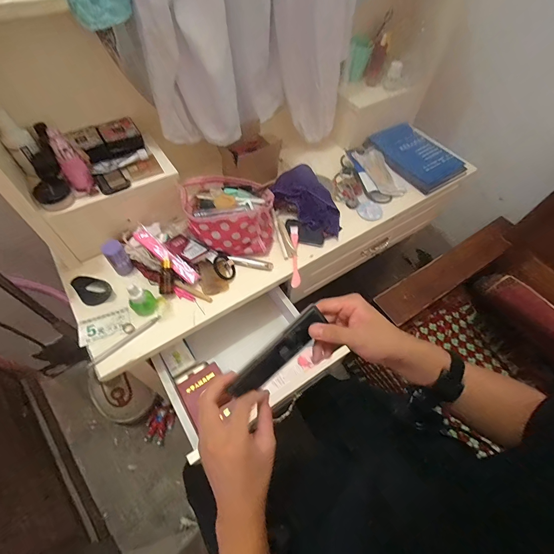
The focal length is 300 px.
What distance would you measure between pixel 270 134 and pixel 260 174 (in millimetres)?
104

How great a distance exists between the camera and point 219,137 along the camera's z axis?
2.131 feet

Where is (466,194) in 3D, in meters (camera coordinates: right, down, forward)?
(0.733, -0.320, 1.173)

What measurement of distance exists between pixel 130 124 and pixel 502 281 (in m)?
0.853

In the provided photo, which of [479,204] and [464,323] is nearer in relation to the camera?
[464,323]

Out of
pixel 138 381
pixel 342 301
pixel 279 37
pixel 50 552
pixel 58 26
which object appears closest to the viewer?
pixel 342 301

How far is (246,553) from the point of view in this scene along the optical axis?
0.950 ft

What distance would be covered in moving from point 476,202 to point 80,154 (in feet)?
4.213

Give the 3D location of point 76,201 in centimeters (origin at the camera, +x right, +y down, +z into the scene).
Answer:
(-36.7, -13.9, 55.5)

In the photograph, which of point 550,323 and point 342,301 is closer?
point 342,301

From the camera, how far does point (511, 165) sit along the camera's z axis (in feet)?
3.197

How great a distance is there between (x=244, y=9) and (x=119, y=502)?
141.0 centimetres

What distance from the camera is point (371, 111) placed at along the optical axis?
0.833 m

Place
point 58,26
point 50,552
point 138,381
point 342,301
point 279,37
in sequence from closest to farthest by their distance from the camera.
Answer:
point 342,301 < point 58,26 < point 279,37 < point 50,552 < point 138,381

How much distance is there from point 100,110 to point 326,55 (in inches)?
19.06

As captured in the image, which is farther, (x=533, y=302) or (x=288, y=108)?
(x=288, y=108)

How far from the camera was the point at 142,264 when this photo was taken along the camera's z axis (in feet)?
2.030

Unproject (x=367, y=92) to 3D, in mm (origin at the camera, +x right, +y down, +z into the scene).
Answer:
(240, -492, 807)

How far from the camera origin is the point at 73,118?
0.569m

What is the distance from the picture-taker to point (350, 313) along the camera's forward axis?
15.11 inches

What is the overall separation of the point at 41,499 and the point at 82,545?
17.1 centimetres

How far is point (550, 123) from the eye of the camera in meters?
0.786

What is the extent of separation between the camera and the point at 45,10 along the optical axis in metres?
0.388
